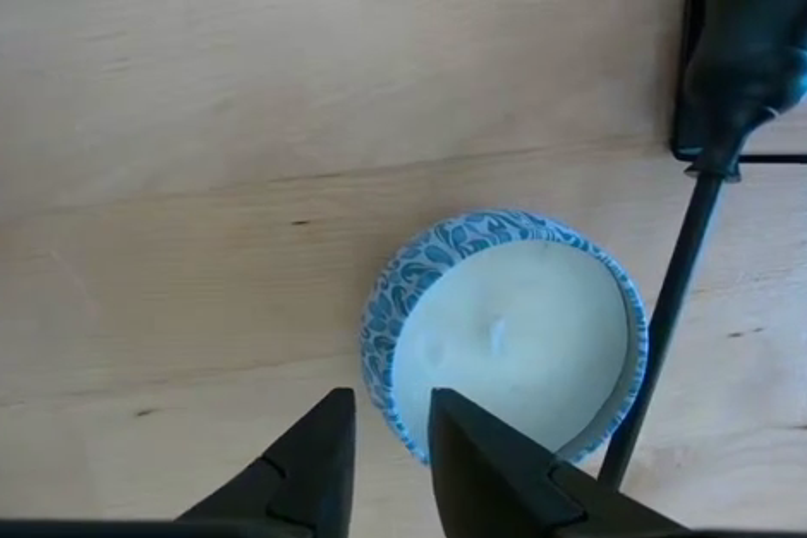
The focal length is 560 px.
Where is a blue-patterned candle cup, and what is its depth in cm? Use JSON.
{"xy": [507, 315], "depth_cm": 12.1}
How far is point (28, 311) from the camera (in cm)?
13.7
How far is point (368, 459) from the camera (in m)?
0.162
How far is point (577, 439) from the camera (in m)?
0.128
